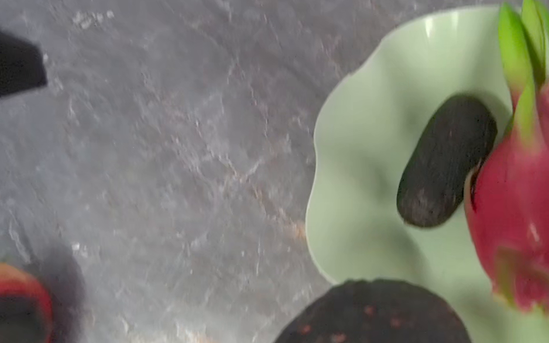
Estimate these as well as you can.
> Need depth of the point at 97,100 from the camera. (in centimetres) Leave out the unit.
38.1
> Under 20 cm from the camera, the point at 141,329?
no
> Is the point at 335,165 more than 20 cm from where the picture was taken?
yes
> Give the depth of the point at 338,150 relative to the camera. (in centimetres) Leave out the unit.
25.0
